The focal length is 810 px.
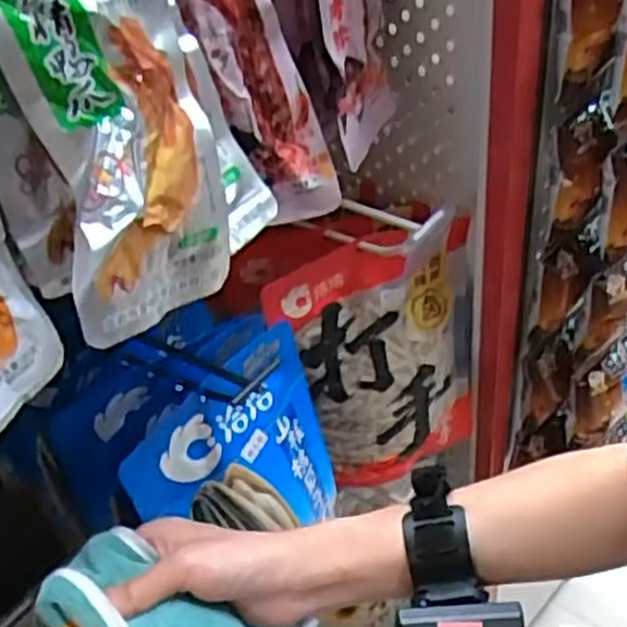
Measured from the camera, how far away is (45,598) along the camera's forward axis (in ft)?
1.343

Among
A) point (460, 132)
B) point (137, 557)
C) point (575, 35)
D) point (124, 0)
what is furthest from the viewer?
point (460, 132)

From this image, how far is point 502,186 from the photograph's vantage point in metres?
0.658

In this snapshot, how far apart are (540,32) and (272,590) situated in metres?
0.405

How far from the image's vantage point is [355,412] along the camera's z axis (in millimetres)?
703

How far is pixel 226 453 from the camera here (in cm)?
55.1

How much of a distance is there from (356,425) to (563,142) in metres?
0.297

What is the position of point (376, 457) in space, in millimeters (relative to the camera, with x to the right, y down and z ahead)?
(58, 132, 730)

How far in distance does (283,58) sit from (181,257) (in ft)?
0.547

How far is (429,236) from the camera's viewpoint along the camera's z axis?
1.926 ft

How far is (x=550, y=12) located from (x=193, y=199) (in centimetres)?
30.1

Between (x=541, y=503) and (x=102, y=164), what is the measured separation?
275 millimetres

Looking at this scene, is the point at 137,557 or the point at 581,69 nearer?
the point at 137,557

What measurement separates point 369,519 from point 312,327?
0.793ft

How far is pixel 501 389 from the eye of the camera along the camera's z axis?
0.805 meters

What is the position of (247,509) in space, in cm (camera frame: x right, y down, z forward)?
(-4.5, 13.7, 56.3)

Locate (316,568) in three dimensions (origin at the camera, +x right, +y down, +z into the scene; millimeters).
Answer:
(2, 139, 432)

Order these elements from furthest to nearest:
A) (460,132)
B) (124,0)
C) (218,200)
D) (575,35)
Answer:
(460,132) > (575,35) > (218,200) > (124,0)

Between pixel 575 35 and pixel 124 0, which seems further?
pixel 575 35

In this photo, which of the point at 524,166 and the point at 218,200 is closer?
the point at 218,200

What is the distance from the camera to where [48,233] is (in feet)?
1.347

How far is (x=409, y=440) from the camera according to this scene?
731mm

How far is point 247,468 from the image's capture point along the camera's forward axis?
56.0 centimetres
